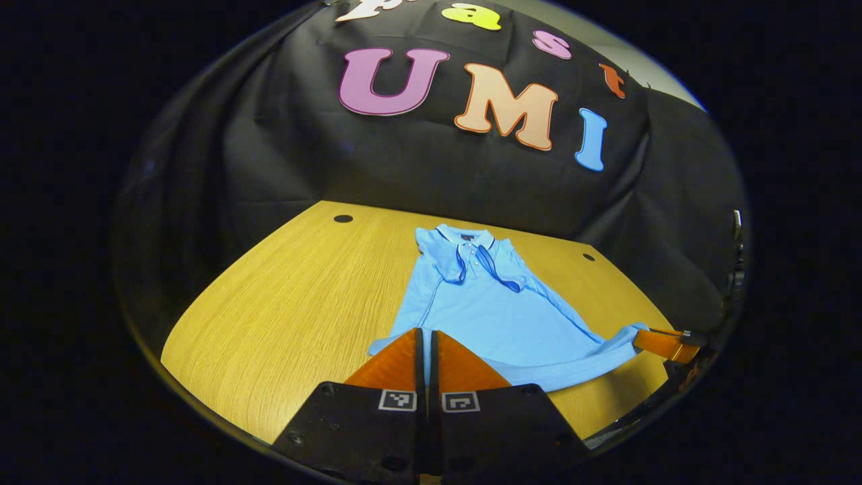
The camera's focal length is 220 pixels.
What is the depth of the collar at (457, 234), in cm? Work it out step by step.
True size: about 14.8 cm
Endpoints: (438, 232), (494, 240)
Size in pixels = sqrt((494 - 438)^2 + (240 - 232)^2) = 57 px
Distance = focal length * true size / size in pixels = 220 * 14.8 / 57 = 57.1 cm
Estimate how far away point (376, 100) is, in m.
0.461
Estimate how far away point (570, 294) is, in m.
0.387
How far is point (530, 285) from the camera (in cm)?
38.8
